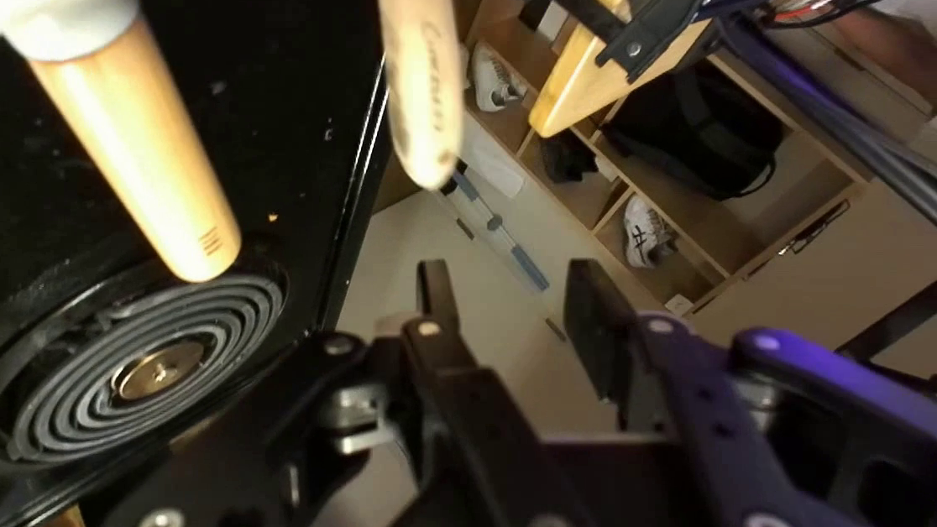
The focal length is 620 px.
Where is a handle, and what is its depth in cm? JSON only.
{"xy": [110, 88], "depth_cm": 15.9}
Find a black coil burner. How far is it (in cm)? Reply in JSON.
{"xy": [143, 346], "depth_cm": 38.2}
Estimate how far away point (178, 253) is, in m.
0.238
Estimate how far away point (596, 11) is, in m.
0.405
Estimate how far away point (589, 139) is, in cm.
267.9
